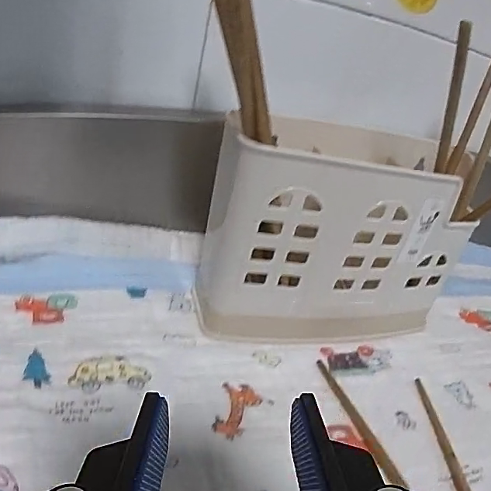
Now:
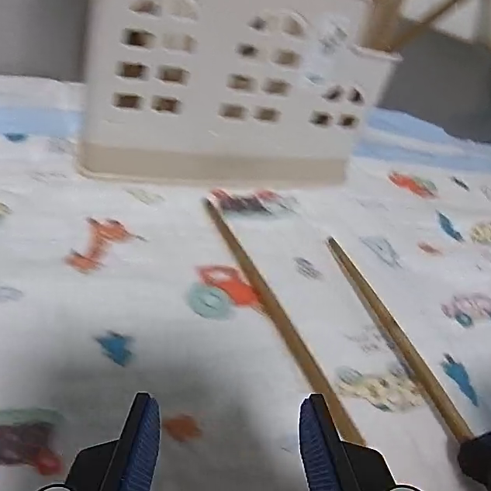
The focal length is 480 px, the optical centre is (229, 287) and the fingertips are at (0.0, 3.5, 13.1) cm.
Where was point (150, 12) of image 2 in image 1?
[283, 206]
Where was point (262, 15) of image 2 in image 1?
[376, 207]
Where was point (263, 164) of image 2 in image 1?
[363, 321]
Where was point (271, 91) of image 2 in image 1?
[377, 266]
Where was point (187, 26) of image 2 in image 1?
[313, 218]
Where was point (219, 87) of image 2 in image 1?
[336, 267]
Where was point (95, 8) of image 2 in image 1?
[230, 196]
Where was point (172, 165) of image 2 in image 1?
[288, 328]
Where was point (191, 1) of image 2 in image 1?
[318, 197]
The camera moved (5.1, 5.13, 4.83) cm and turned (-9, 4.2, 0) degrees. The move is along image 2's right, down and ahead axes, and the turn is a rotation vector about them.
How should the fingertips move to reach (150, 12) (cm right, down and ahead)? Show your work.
Match in image 1: (283, 206)
Lens distortion: too large to triangulate
Depth by eye: about 21.1 cm
Right of the camera: about -4.0 cm
Down from the camera: about -13.9 cm
Offset = (right, down, depth) - fingertips = (-4.0, -13.9, 21.1) - (0.0, 3.5, 13.1) = (-4.0, -17.4, 8.0) cm
Is that point where the fingertips would close? no
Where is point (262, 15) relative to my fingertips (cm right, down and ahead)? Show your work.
Match in image 1: (376, 207)
Lens distortion: too large to triangulate
Depth by eye: about 22.3 cm
Right of the camera: about 1.8 cm
Down from the camera: about -14.3 cm
Offset = (right, down, depth) - fingertips = (1.8, -14.3, 22.3) - (0.0, 3.5, 13.1) = (1.8, -17.8, 9.2) cm
Is that point where the fingertips would close? no
